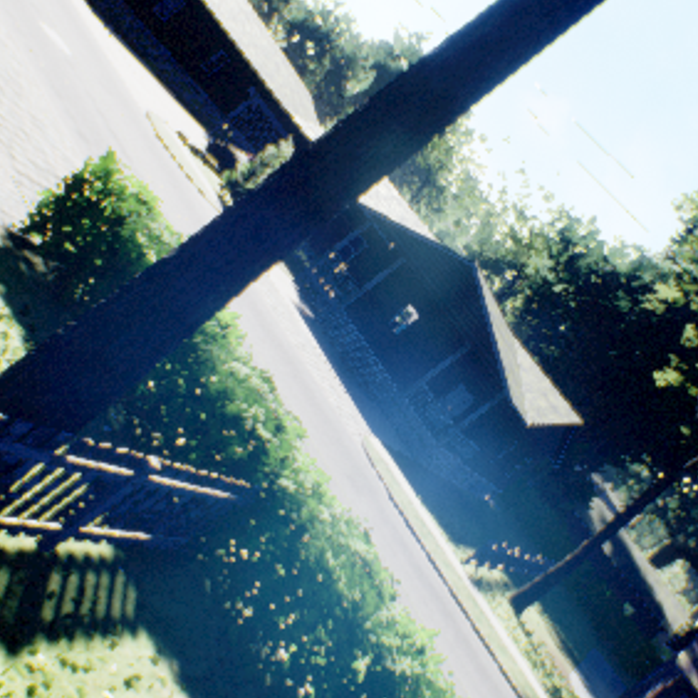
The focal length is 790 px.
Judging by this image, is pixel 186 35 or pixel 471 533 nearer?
pixel 471 533

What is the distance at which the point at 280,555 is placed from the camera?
909cm

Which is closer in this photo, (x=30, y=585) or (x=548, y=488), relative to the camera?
(x=30, y=585)

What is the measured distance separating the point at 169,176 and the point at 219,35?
24.4 m

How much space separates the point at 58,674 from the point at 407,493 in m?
18.5

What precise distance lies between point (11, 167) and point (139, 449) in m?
6.14

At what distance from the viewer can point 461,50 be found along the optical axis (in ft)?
19.5

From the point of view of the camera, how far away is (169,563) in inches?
369

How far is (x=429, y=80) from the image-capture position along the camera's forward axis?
19.7ft

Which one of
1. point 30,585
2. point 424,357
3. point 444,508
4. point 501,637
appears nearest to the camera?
point 30,585

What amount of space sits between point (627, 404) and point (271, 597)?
45.6 metres

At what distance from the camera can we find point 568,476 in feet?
196

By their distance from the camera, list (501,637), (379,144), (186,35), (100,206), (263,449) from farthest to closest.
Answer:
(186,35)
(501,637)
(100,206)
(263,449)
(379,144)

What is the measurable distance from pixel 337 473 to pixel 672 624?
50235mm

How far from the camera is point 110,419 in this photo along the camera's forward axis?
1053 cm

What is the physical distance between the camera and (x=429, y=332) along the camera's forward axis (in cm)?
3803

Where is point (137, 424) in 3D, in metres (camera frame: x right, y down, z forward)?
(-2.63, 0.94, 10.39)

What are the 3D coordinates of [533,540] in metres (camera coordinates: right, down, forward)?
(12.75, 12.96, 53.32)

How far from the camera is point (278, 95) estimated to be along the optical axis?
2021 inches

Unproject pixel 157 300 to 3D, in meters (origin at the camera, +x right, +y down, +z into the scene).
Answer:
(-1.49, -0.40, 6.45)

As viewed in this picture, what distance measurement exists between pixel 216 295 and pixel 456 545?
21626mm

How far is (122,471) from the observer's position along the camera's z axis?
7.25 m

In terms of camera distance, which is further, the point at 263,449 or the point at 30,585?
the point at 263,449
